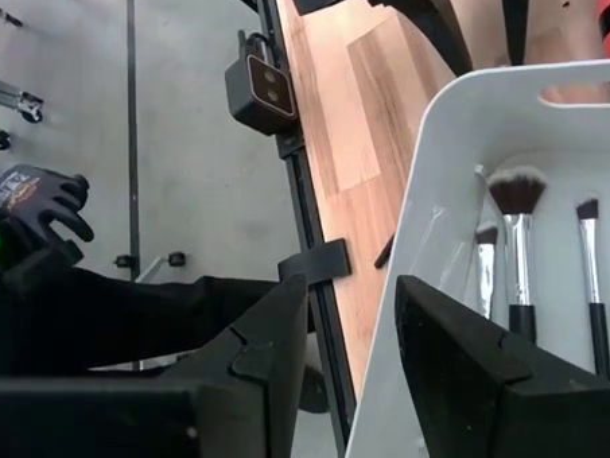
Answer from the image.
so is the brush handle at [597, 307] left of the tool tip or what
No

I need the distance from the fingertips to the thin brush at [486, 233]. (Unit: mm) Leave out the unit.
154

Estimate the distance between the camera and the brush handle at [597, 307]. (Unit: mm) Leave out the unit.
200

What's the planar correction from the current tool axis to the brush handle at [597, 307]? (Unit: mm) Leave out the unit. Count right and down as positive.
121, 53

